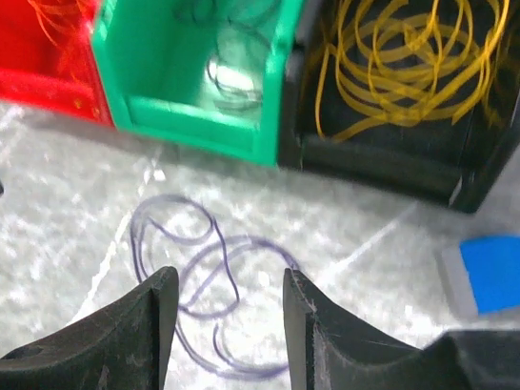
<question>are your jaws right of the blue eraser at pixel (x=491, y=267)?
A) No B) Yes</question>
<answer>A</answer>
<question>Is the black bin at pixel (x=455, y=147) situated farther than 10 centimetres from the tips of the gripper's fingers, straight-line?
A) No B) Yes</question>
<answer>B</answer>
